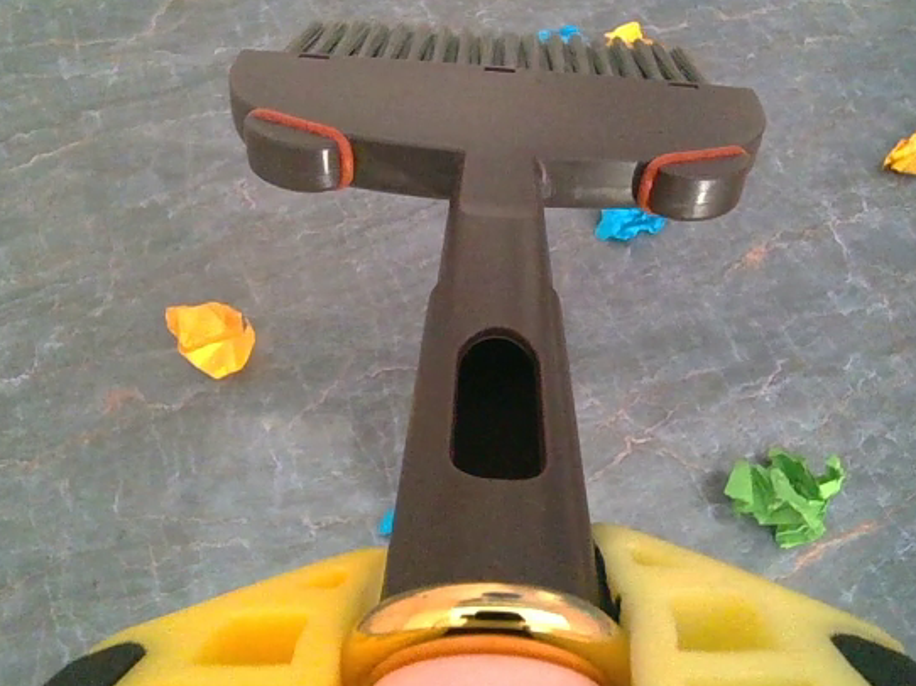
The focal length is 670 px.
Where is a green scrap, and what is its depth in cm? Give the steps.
Location: (779, 494)
Edges: (730, 473), (825, 508)
Size in pixels = sqrt((825 - 730)^2 + (508 - 473)^2) = 101 px
Actual size ≈ 5.1 cm
Depth = focal length * actual size / size in pixels = 670 * 5.1 / 101 = 33.8 cm
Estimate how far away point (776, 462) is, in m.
0.352
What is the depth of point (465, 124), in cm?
15.5
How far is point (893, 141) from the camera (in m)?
0.469
